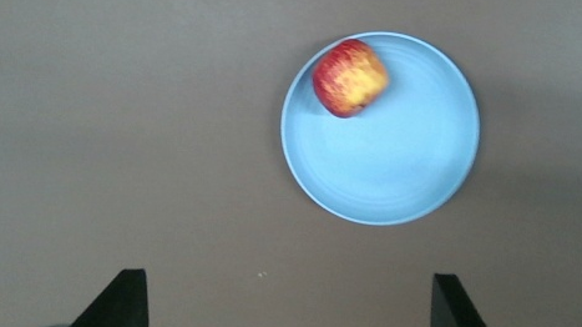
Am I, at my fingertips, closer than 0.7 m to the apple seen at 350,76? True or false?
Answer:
True
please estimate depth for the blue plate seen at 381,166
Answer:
0.520 m
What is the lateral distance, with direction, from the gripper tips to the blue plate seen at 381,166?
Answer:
0.076 m right
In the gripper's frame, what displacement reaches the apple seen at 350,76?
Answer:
0.038 m right, 0.076 m up and 0.288 m forward
